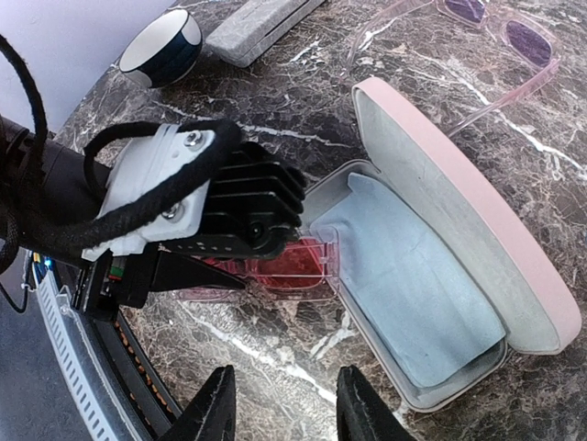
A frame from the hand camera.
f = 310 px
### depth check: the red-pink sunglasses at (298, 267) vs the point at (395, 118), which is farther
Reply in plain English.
It's the red-pink sunglasses at (298, 267).

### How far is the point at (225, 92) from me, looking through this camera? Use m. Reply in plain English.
Estimated at 0.318m.

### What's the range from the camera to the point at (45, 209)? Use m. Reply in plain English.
Depth: 0.110m.

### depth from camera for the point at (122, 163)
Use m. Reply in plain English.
0.114m or so.

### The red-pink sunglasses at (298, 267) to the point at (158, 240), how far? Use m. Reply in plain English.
The distance is about 0.133m.

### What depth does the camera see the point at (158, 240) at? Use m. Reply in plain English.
Around 0.093m.

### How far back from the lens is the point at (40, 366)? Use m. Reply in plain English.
0.288m from the camera.

